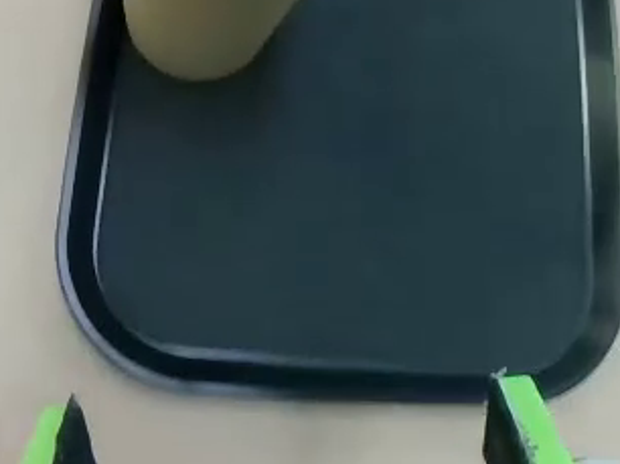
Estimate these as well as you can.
If you stretched a string from the spot at pixel x=142, y=454 straight to the spot at pixel x=432, y=53, how long would it be? [m] -> 0.225 m
how far between the spot at pixel x=82, y=179 and the spot at pixel x=467, y=13
[m] -> 0.204 m
From this vantage point, how far off is the spot at pixel x=475, y=456? [m] -> 0.324 m
Looking at this photo, what's the depth of the spot at pixel x=82, y=179? [m] -> 0.289 m
Find the distance between the spot at pixel x=211, y=211 and the spot at pixel x=475, y=456. [m] -> 0.164 m
camera to the spot at pixel x=467, y=13 distance pls
[m] -> 0.352 m
